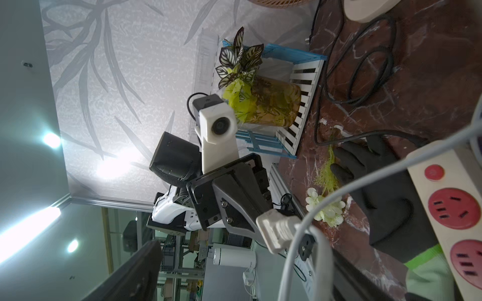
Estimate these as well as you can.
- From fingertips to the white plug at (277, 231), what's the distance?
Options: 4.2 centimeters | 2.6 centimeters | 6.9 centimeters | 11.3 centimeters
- 4.2 centimeters
